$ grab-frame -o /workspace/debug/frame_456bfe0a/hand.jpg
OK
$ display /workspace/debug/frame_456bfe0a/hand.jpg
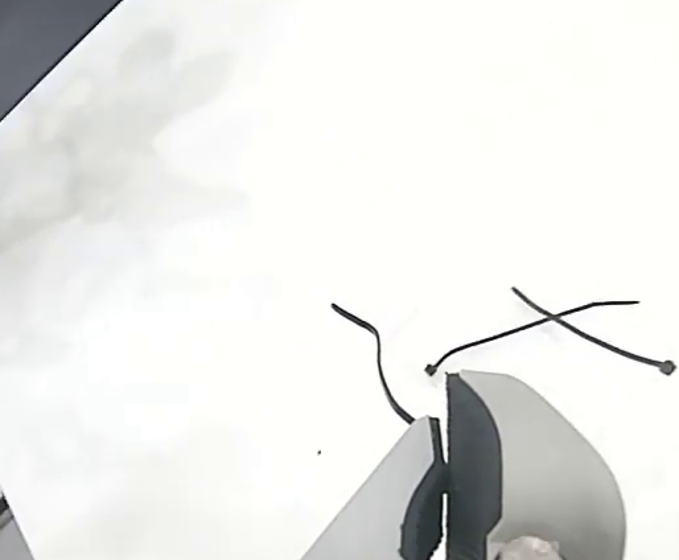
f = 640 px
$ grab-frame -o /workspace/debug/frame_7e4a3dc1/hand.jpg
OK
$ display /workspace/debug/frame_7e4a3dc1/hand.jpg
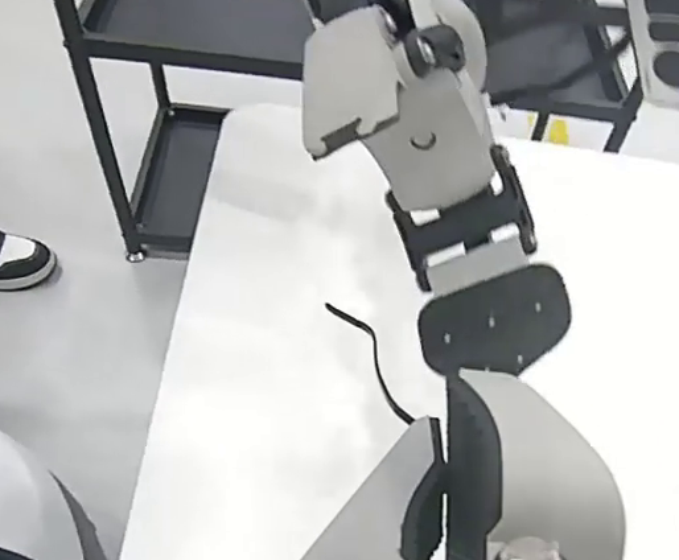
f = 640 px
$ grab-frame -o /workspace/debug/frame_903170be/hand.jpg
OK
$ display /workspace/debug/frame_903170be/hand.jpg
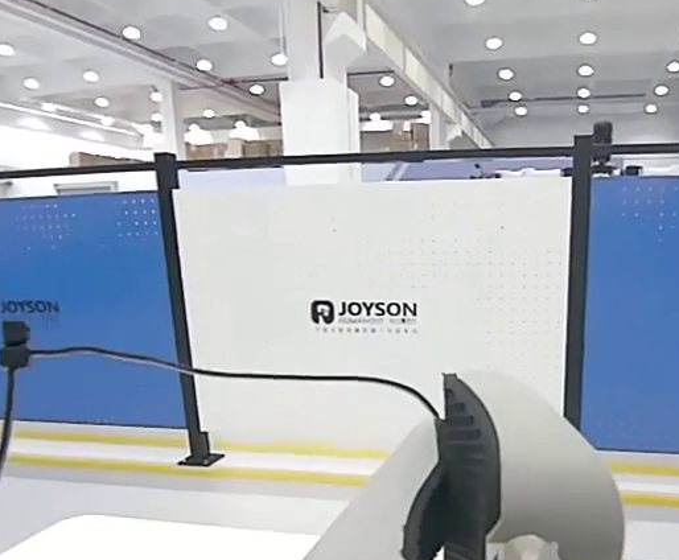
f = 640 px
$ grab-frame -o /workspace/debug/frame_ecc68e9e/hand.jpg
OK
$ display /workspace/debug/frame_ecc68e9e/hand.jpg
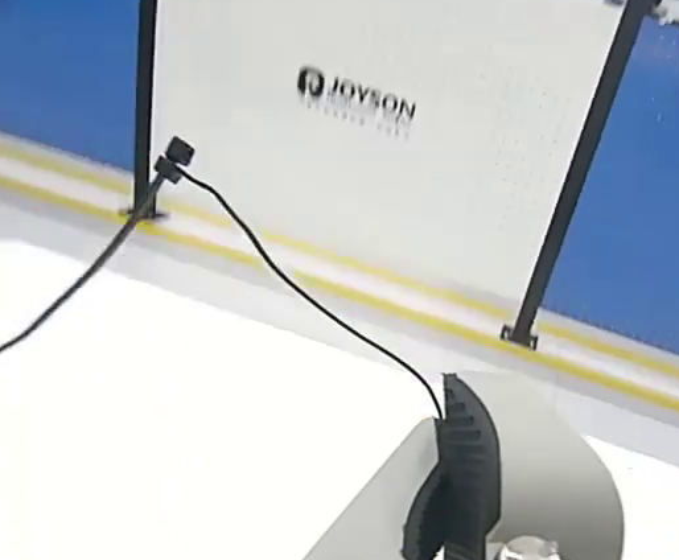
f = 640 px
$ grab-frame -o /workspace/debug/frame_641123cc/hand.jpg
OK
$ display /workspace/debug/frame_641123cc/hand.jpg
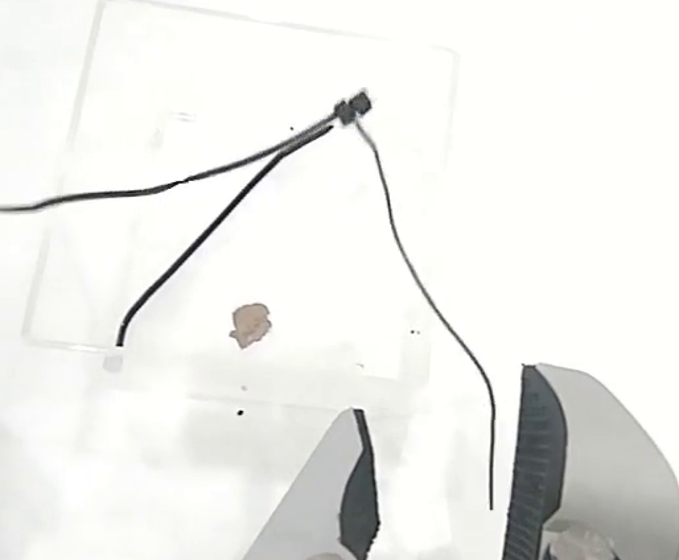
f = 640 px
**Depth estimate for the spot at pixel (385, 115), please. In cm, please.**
The distance between the lens and the spot at pixel (385, 115) is 22.4 centimeters.

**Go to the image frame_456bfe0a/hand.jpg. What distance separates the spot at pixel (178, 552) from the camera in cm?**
Along the camera's viewing axis, the spot at pixel (178, 552) is 30.0 centimeters out.

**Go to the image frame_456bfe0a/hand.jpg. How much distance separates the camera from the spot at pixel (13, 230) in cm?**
The distance from the camera to the spot at pixel (13, 230) is 45.5 centimeters.

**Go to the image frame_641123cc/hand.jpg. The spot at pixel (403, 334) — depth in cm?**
The depth at the spot at pixel (403, 334) is 19.7 centimeters.

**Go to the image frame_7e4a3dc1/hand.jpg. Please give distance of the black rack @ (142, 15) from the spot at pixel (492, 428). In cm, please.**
In the real scene, the black rack @ (142, 15) and the spot at pixel (492, 428) are separated by 94.6 centimeters, point to point.

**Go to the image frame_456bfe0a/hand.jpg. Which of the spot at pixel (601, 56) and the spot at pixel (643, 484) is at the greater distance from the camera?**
Of the two, the spot at pixel (601, 56) and the spot at pixel (643, 484), the farther is the spot at pixel (601, 56).

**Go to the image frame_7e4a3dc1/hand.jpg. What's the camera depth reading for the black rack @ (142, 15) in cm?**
The distance from the camera to the black rack @ (142, 15) comes out to 92.3 centimeters.

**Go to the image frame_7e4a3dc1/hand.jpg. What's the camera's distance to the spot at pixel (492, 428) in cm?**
The distance from the camera to the spot at pixel (492, 428) comes out to 8.9 centimeters.

